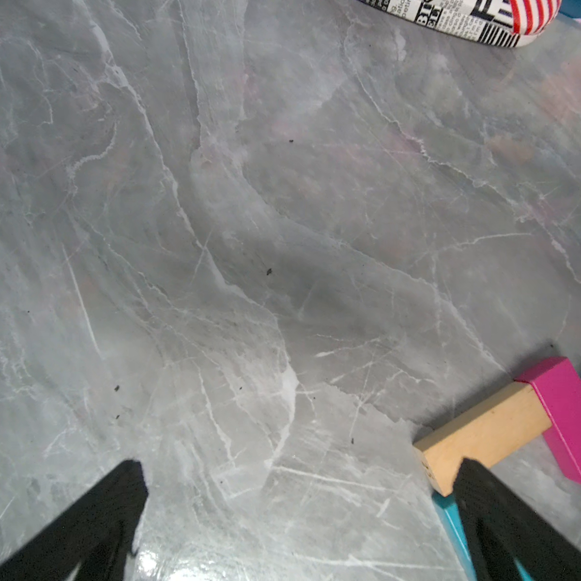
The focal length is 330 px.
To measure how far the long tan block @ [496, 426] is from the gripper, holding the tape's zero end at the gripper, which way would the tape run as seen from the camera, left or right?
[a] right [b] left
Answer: [a]
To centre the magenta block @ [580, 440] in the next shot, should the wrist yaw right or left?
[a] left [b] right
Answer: [b]
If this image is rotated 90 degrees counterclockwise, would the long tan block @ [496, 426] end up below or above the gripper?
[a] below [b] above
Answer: [b]
